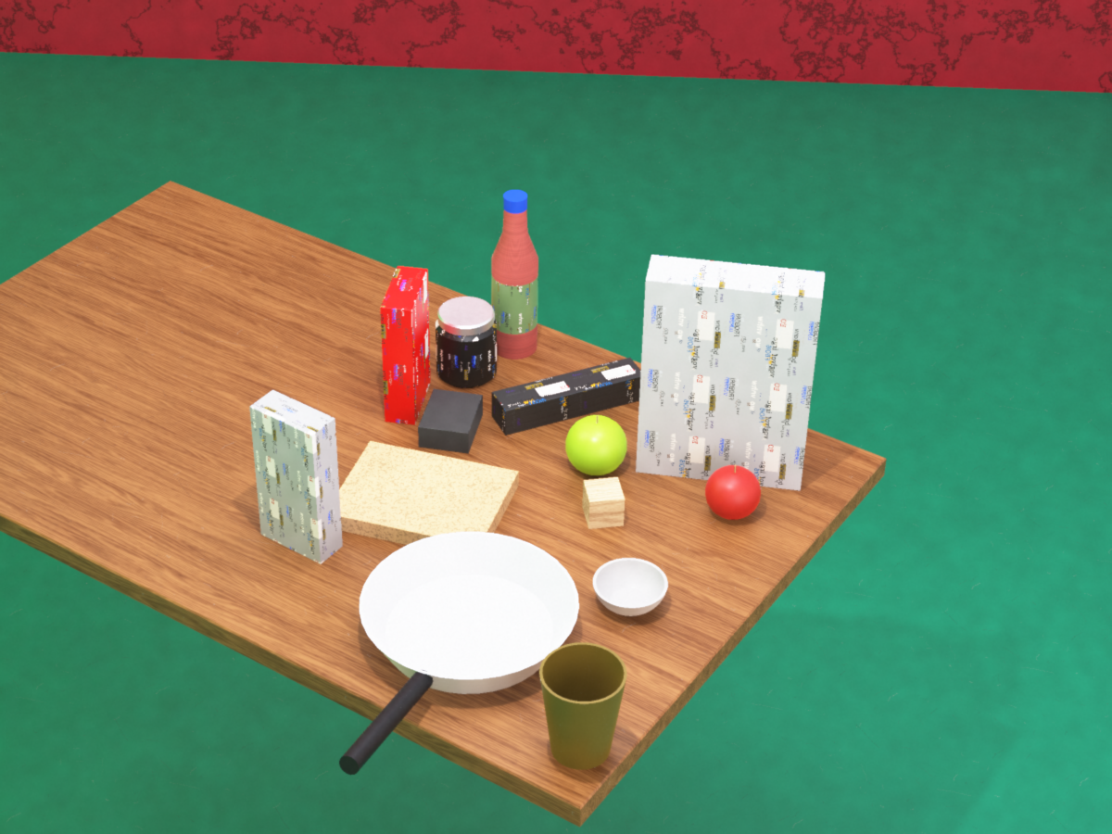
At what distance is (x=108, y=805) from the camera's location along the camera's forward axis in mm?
3127

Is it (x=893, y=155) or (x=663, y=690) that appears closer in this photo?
(x=663, y=690)

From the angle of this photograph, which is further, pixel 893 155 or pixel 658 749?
pixel 893 155

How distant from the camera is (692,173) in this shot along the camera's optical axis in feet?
15.437

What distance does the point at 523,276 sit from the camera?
260.1 cm

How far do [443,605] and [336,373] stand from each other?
0.476m

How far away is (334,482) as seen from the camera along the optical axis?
2.304 metres

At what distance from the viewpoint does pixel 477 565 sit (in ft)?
7.630

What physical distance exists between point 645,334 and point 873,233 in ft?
7.364

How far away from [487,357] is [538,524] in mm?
290

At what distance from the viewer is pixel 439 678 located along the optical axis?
2.140 metres

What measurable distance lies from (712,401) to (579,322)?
1.812m

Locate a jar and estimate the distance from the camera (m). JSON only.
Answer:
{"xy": [466, 342], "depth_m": 2.572}

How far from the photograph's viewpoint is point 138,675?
335.6 centimetres

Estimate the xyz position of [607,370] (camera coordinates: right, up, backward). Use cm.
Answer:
(6.6, 6.0, -259.2)

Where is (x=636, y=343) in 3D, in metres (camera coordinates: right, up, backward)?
(0.164, 0.150, -4.150)

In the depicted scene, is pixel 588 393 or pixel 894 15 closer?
pixel 588 393

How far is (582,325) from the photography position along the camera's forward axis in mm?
4198
